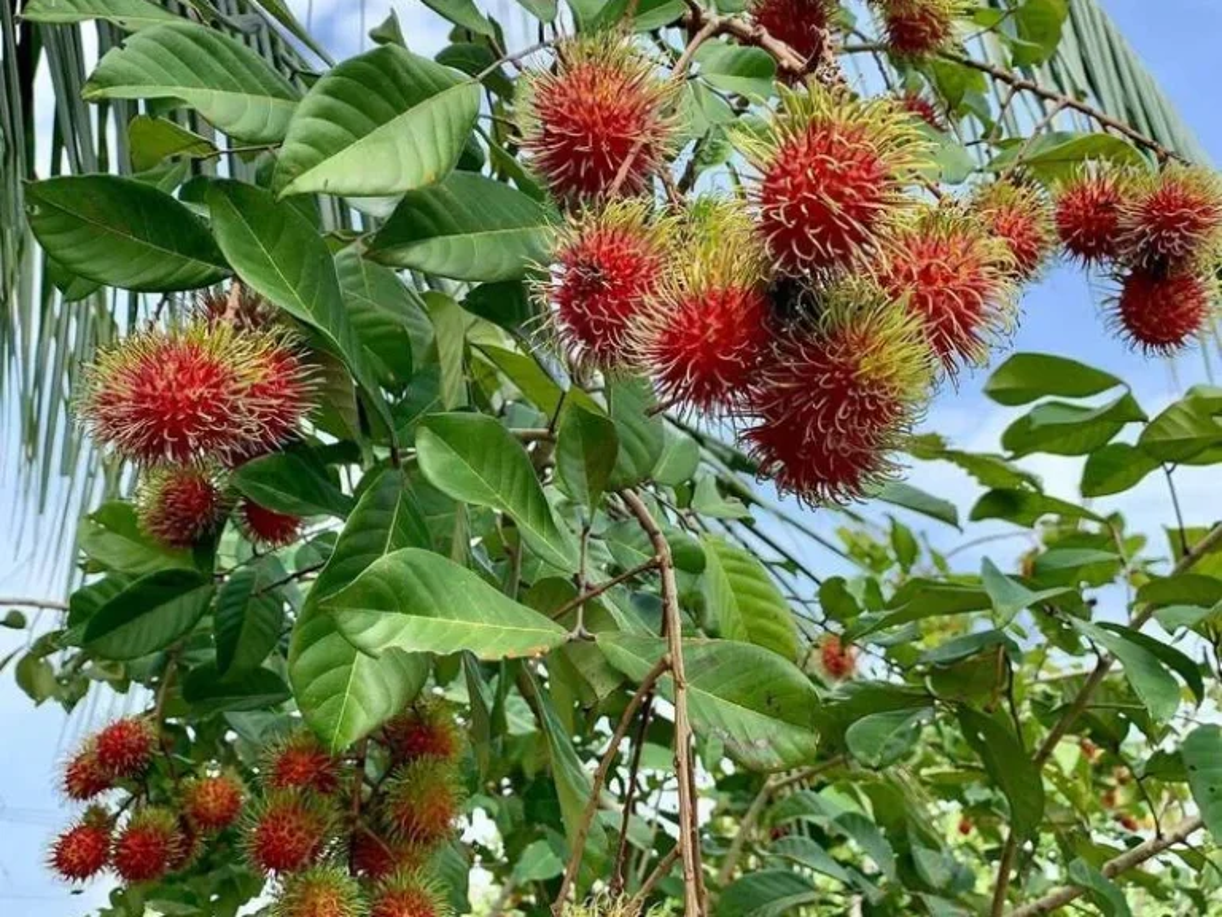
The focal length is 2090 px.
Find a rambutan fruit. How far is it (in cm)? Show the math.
Location: (840, 395)
Edge pixels: (791, 492), (890, 300)
Size in the image = sqrt((890 - 791)**2 + (492 - 300)**2) = 216 px
Physical size ~ 6.6 cm
Distance from the camera = focal length * physical size / size in the image = 2090 * 6.6 / 216 = 63.9 cm
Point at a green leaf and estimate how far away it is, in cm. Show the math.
Location: (320, 640)
Edge pixels: (333, 749), (387, 472)
Size in the image = sqrt((387 - 333)**2 + (749 - 472)**2) = 282 px
Physical size ~ 8.6 cm
Distance from the camera = focal length * physical size / size in the image = 2090 * 8.6 / 282 = 63.7 cm
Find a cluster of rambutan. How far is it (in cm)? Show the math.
Location: (201, 414)
Edge pixels: (175, 545), (236, 284)
Size in the image = sqrt((236 - 175)**2 + (545 - 284)**2) = 268 px
Physical size ~ 8.7 cm
Distance from the camera = focal length * physical size / size in the image = 2090 * 8.7 / 268 = 67.8 cm
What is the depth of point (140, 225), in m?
0.67
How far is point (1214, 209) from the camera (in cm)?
78.7
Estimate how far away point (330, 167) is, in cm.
62.1
